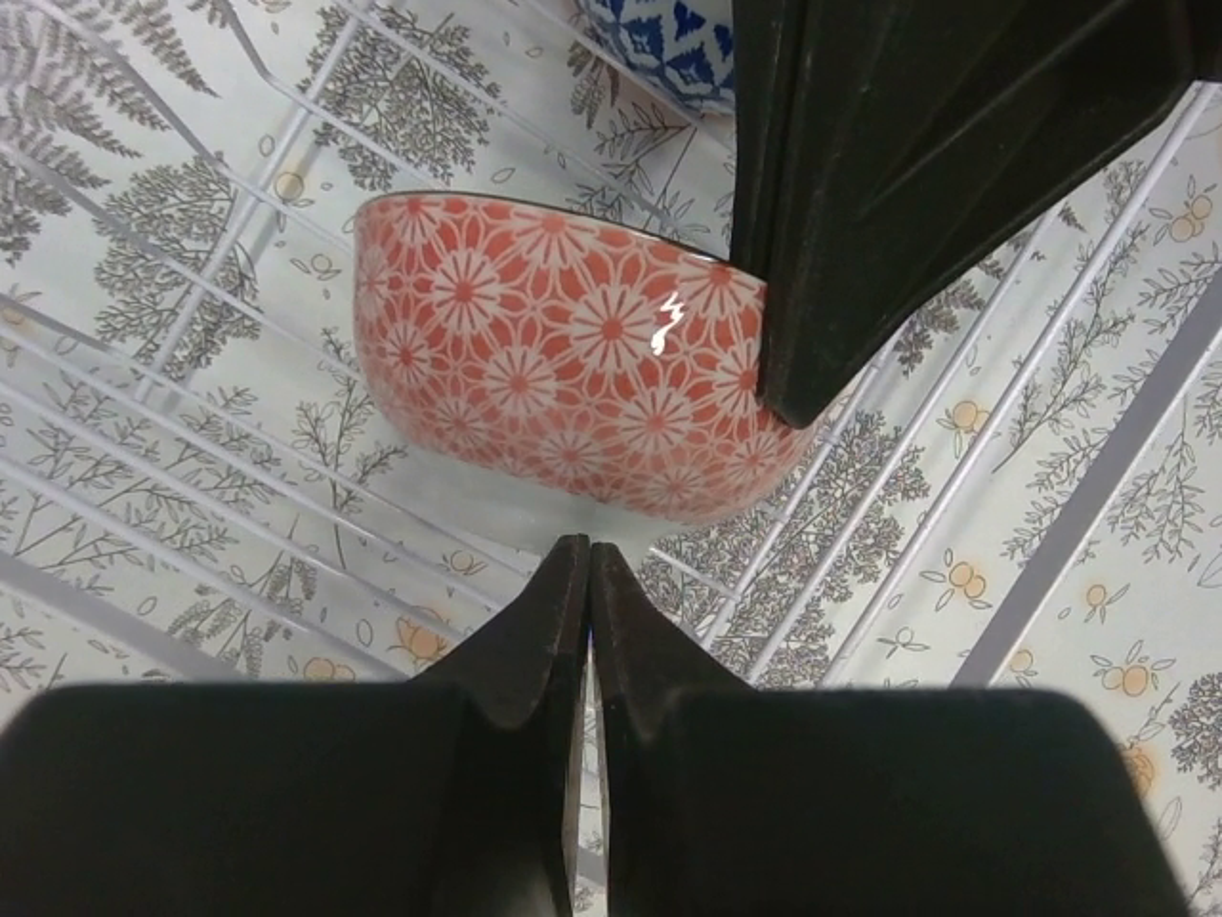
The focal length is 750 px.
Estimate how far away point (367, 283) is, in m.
0.141
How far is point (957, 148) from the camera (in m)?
0.116
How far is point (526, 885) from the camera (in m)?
0.060
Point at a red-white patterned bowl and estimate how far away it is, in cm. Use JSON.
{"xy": [554, 348], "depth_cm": 12.2}
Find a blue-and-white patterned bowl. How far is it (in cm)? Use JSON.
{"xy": [676, 42], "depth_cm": 19.2}
